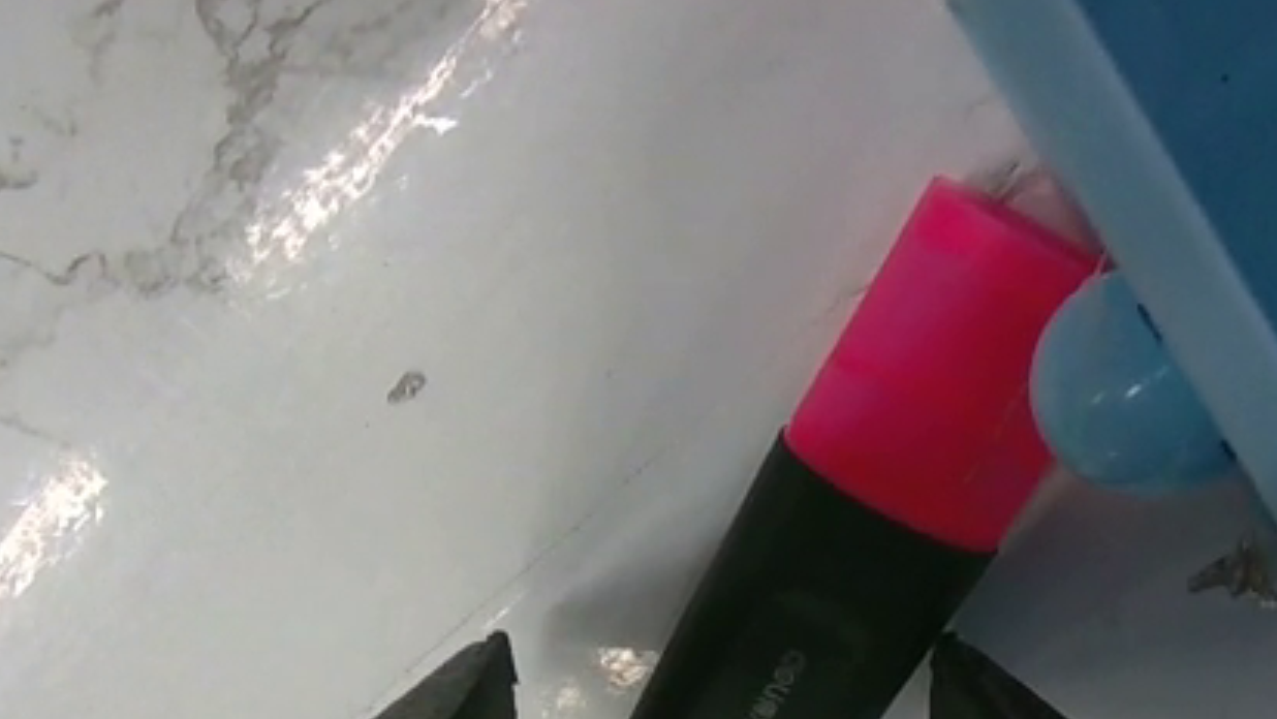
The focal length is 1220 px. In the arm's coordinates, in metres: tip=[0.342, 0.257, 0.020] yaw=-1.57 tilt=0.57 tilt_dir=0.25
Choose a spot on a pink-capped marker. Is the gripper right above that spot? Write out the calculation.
Pink-capped marker: pixel (881, 503)
Spot straight below the gripper: (719, 673)
Offset right in the picture ≈ 0.019 m
Offset up in the picture ≈ 0.025 m
Picture right, in the arm's axes = (cos(yaw), sin(yaw)) = (cos(-1.57), sin(-1.57)) = (0.001, -1.000)
Picture up, in the arm's axes = (-sin(yaw), cos(yaw)) = (1.000, 0.001)
Move = offset right * picture right + offset up * picture up = 0.019 * (0.001, -1.000) + 0.025 * (1.000, 0.001) = (0.025, -0.019) m
New position = tip + move = (0.342, 0.257) + (0.025, -0.019) = (0.367, 0.238) m
Length of the move = sqrt(0.025^2 + (-0.019)^2) = 0.031 m
Lined up (within 0.02 m)? 0.031 >= 0.02, so no
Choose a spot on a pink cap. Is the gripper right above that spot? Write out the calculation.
Pink cap: pixel (915, 423)
Spot straight below the gripper: (719, 673)
Offset right in the picture ≈ 0.022 m
Offset up in the picture ≈ 0.034 m
Picture right, in the arm's axes = (cos(yaw), sin(yaw)) = (cos(-1.57), sin(-1.57)) = (0.001, -1.000)
Picture up, in the arm's axes = (-sin(yaw), cos(yaw)) = (1.000, 0.001)
Move = offset right * picture right + offset up * picture up = 0.022 * (0.001, -1.000) + 0.034 * (1.000, 0.001) = (0.034, -0.022) m
New position = tip + move = (0.342, 0.257) + (0.034, -0.022) = (0.376, 0.235) m
Length of the move = sqrt(0.034^2 + (-0.022)^2) = 0.040 m
Lined up (within 0.02 m)? 0.040 >= 0.02, so no
